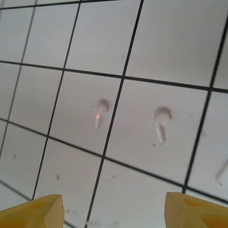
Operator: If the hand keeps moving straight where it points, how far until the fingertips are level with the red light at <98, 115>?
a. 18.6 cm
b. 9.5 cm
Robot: a
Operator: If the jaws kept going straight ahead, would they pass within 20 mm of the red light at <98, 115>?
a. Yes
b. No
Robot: b
